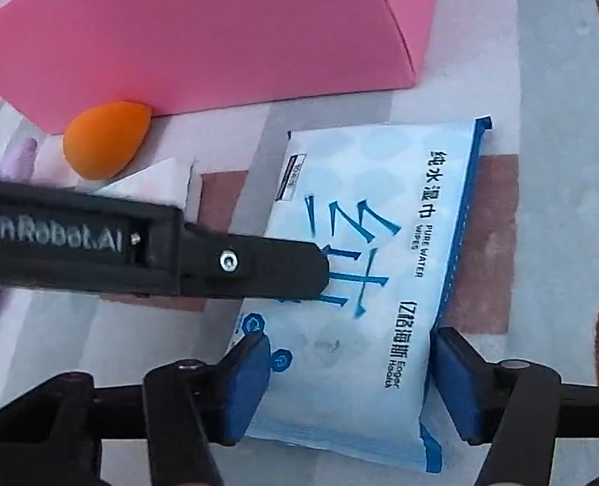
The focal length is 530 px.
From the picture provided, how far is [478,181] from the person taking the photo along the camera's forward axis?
0.618 ft

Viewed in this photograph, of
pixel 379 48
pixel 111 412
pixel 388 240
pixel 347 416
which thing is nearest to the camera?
pixel 111 412

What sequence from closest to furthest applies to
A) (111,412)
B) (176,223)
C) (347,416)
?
1. (111,412)
2. (176,223)
3. (347,416)

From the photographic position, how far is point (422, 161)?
0.182 m

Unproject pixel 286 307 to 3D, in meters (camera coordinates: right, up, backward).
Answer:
(-0.004, -0.022, -0.176)

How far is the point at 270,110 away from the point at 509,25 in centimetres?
12.2

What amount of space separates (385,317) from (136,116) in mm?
193

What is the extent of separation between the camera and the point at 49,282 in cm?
10.1

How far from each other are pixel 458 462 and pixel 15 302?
0.266 metres

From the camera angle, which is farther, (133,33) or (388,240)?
(133,33)

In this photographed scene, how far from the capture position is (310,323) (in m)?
0.169

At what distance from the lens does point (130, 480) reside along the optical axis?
19.4cm

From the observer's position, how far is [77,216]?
10.4cm

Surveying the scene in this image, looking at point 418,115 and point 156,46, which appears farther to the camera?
point 156,46

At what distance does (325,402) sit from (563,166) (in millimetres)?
118

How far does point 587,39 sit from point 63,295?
0.948 ft

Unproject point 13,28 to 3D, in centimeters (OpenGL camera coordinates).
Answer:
(-16.0, 11.5, -24.5)

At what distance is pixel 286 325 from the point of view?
0.565 ft

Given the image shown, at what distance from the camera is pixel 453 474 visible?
14.7 cm

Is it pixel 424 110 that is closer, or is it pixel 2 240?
pixel 2 240

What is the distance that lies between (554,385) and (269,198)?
165mm

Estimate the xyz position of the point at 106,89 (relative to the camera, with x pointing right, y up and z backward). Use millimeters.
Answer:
(-112, 87, -283)

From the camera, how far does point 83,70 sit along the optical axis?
0.270 m
